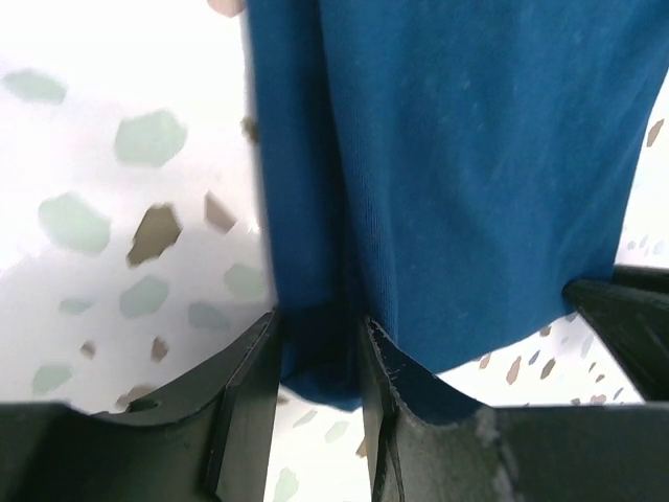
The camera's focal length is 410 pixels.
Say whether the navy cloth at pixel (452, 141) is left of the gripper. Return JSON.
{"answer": false}

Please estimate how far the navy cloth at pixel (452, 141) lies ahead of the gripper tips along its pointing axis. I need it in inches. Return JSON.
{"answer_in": 2.1}

